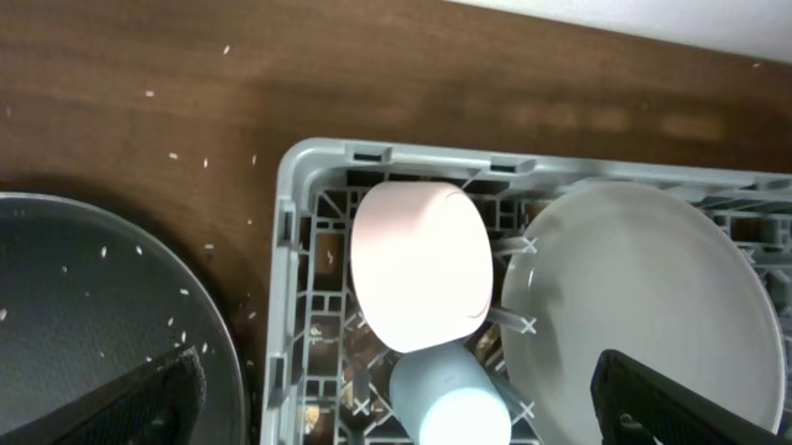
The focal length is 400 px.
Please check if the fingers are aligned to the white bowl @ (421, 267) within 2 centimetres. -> No
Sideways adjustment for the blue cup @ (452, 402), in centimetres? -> 3.4 centimetres to the right
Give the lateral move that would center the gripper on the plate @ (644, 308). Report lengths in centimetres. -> 14.4 centimetres to the right
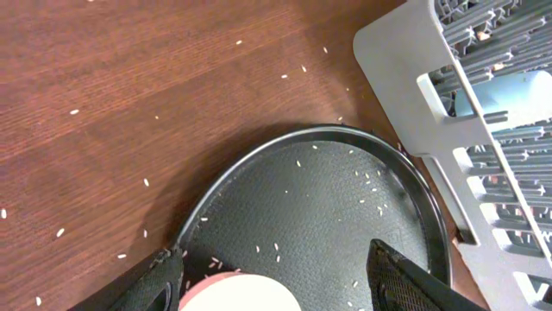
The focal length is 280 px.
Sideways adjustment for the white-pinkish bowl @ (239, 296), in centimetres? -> 2.9 centimetres to the left
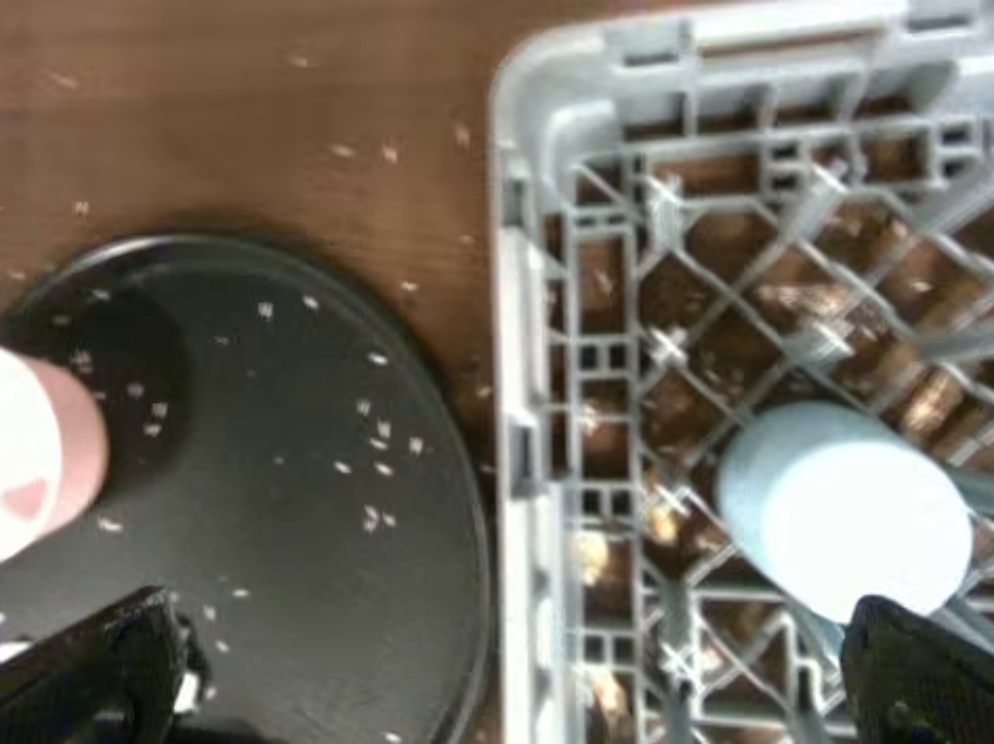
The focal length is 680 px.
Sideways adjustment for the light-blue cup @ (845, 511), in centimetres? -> 10.2 centimetres to the right
